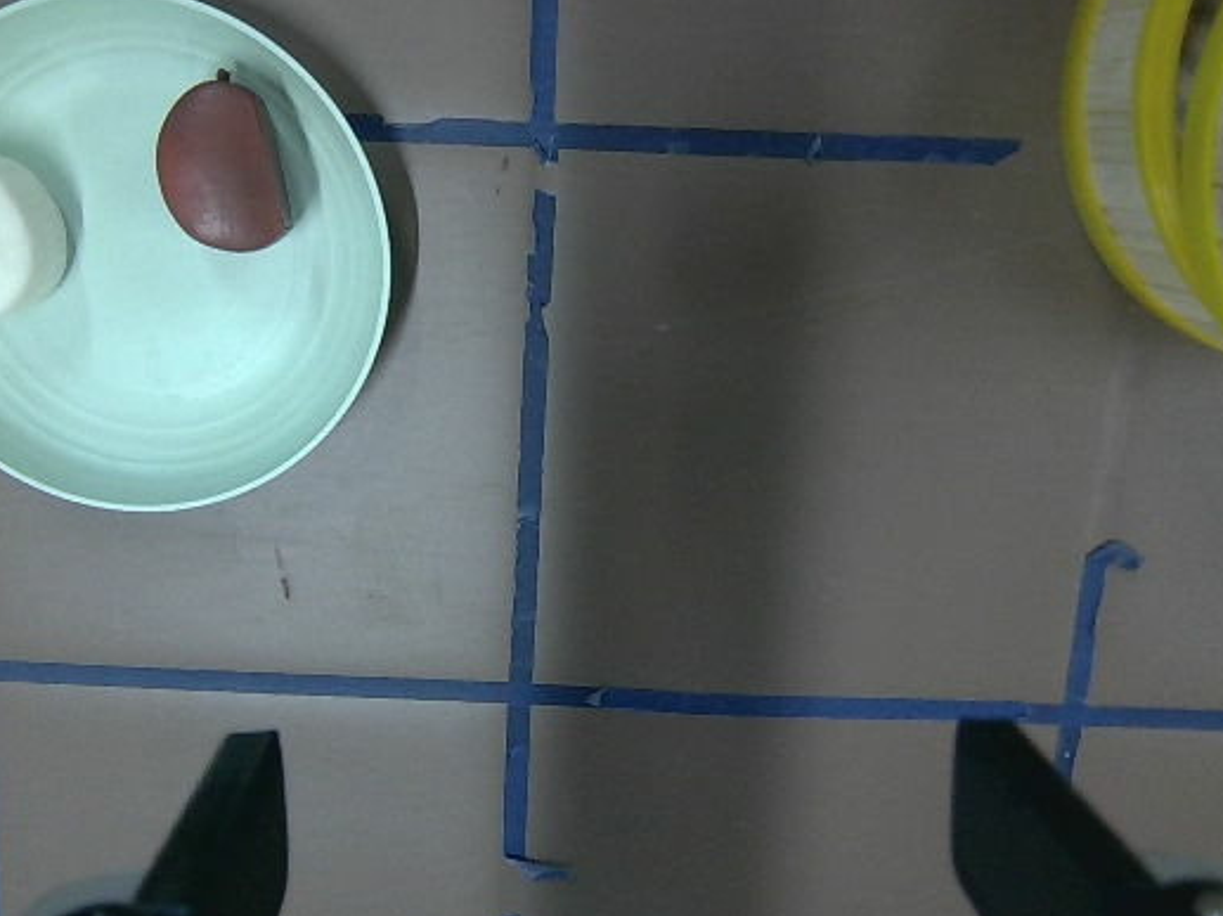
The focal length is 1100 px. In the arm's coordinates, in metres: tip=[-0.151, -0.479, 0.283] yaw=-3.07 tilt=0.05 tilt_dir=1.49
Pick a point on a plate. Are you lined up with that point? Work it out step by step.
Plate: at (180, 370)
Where the gripper would land: (567, 385)
Error right in the image: about -0.158 m
Error up in the image: about 0.009 m
Image right, in the arm's axes = (cos(yaw), sin(yaw)) = (cos(-3.07), sin(-3.07)) = (-0.997, -0.072)
Image up, in the arm's axes = (-sin(yaw), cos(yaw)) = (0.072, -0.997)
Move = error right * image right + error up * image up = -0.158 * (-0.997, -0.072) + 0.009 * (0.072, -0.997) = (0.158, 0.002) m
Goal = tip + move = (-0.151, -0.479) + (0.158, 0.002) = (0.007, -0.477) m
Length of the move = sqrt(0.158^2 + 0.002^2) = 0.158 m
Lined up (within 0.02 m)? 0.158 >= 0.02, so no
